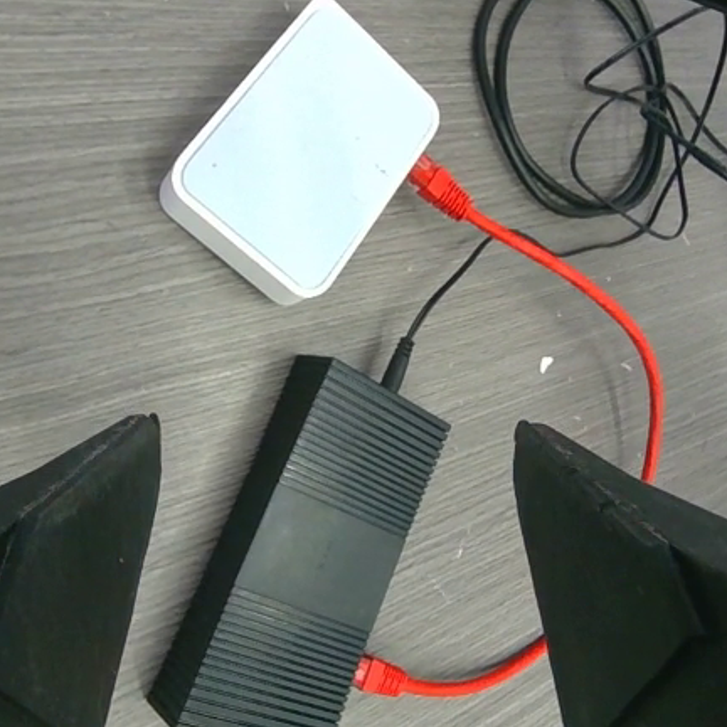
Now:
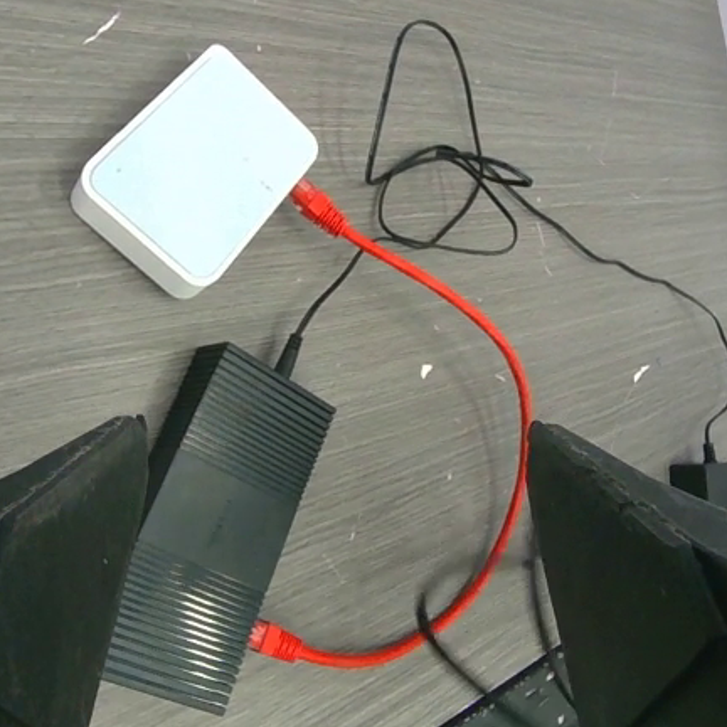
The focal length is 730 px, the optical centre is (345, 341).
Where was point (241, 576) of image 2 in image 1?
[345, 616]
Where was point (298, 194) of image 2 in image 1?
[417, 174]
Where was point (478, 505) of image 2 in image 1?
hidden
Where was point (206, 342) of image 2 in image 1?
[306, 350]
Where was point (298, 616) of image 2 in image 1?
[401, 641]
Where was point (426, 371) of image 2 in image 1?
[546, 364]
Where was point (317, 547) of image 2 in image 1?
[422, 567]
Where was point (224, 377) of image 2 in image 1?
[327, 399]
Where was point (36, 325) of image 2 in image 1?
[119, 342]
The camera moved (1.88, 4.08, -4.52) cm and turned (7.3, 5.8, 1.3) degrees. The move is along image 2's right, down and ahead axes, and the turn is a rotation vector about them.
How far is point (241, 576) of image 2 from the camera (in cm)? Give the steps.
In image 1: (345, 616)
Lens distortion: small
With the camera's turn undone = (345, 616) rotated by (-7.3, -5.8, -1.3) degrees = (276, 731)
Shift in y = 731 - 576 = 155 px
Pixels from centre = 731 - 341 = 390 px
Depth = (focal length × move down - pixels from centre × move ahead) / shift = (730 × 4.08 - 390 × (-4.52)) / 155 = (2978.4 - (-1762.8)) / 155 = 4741.2 / 155 = 30.6 cm
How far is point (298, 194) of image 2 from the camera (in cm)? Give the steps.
In image 1: (417, 174)
Lens distortion: small
With the camera's turn undone = (417, 174) rotated by (-7.3, -5.8, -1.3) degrees = (339, 269)
Shift in y = 269 - 194 = 75 px
Pixels from centre = 269 - 341 = -72 px
Depth = (focal length × move down - pixels from centre × move ahead) / shift = (730 × 4.08 - (-72) × (-4.52)) / 75 = (2978.4 - 325.44) / 75 = 2652.96 / 75 = 35.4 cm
